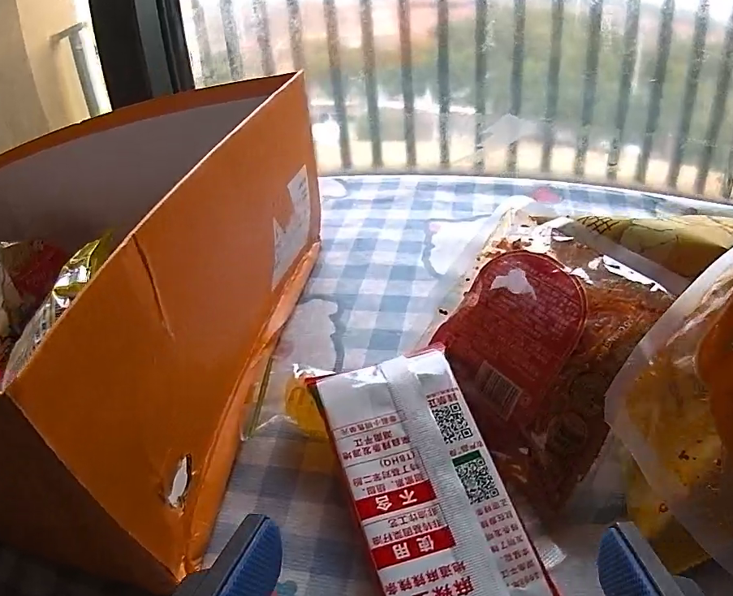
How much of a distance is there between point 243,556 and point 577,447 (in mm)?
122

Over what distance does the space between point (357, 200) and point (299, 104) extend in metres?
0.13

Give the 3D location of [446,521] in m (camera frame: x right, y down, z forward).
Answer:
(0.025, 0.074, 0.153)

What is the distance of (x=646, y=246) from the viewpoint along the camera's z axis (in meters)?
0.18

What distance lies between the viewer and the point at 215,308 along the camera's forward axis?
0.18 metres

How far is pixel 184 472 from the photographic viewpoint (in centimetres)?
15.7

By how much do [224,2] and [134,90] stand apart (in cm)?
14.8

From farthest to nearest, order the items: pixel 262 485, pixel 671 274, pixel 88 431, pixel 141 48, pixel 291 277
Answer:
1. pixel 141 48
2. pixel 291 277
3. pixel 262 485
4. pixel 671 274
5. pixel 88 431

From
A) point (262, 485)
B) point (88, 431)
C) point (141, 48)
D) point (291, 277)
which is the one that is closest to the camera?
point (88, 431)

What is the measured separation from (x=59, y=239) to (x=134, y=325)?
0.30 meters

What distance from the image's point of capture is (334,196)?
1.273 ft

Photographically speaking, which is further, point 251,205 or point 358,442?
point 251,205

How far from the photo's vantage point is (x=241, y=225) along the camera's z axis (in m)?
0.20

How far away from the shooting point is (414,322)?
0.850 feet

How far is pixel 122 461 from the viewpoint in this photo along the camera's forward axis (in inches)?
4.76

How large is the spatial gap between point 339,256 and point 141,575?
0.726 ft

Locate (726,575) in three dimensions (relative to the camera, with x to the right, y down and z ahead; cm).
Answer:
(13.3, 9.8, 12.8)

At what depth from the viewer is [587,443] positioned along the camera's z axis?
15.8cm

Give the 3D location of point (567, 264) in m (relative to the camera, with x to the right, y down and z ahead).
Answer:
(0.080, -0.015, 0.190)

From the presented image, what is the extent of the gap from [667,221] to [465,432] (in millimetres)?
120

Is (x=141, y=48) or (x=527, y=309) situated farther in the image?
(x=141, y=48)

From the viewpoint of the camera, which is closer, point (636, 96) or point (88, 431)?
point (88, 431)

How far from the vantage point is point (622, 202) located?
0.35 m
